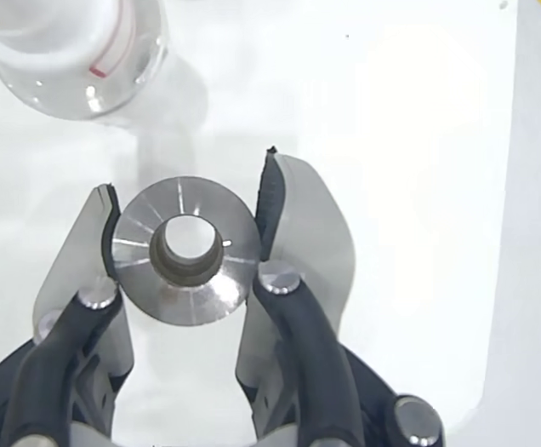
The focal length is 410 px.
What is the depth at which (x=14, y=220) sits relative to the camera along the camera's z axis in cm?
16.7

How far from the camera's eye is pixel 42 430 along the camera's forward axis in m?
0.060

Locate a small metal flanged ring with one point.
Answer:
(186, 257)

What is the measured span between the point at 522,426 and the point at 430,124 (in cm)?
96.5

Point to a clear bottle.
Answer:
[55, 19]

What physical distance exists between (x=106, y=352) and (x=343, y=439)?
0.048 m

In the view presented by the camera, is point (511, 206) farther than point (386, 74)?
Yes

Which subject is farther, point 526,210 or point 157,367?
point 526,210

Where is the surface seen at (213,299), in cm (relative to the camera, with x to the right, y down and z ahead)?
(-1.5, 1.8, 10.1)

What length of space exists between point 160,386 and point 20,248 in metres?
0.093

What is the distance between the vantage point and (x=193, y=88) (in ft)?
0.547

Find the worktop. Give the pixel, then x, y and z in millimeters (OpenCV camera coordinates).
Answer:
(392,94), at (52, -57, 180)

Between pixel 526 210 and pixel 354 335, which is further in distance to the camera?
pixel 526 210

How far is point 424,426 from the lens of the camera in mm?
77

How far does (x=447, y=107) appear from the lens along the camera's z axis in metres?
0.185

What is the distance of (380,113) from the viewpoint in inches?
7.12

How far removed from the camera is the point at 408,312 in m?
0.204

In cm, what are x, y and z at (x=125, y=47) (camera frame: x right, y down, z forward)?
(-3.3, -4.0, 8.5)

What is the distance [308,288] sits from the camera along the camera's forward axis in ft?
0.298

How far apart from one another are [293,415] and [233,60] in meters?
0.139
